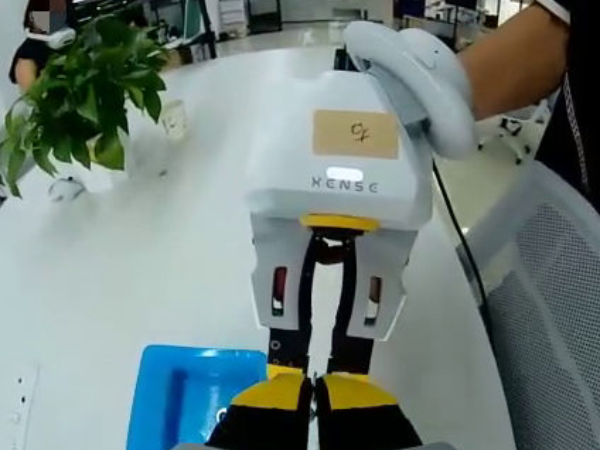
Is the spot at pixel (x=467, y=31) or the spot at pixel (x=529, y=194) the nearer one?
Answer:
the spot at pixel (x=529, y=194)
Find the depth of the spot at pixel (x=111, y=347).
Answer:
28.9 cm
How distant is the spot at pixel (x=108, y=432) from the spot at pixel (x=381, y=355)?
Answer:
30.8 cm
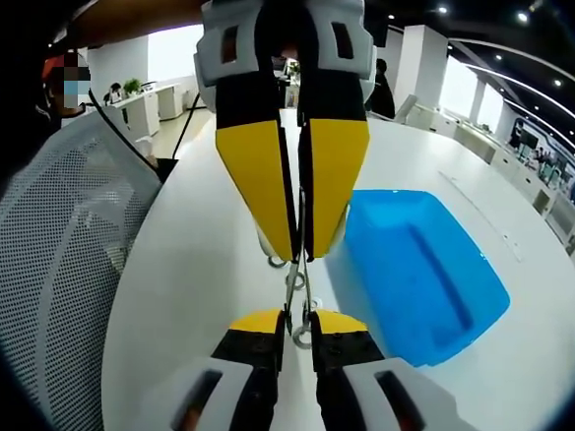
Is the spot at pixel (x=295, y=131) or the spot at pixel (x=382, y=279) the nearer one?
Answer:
the spot at pixel (x=382, y=279)
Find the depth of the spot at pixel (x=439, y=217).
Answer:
19.2 cm
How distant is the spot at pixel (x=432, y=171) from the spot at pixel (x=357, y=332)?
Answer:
46.4 cm
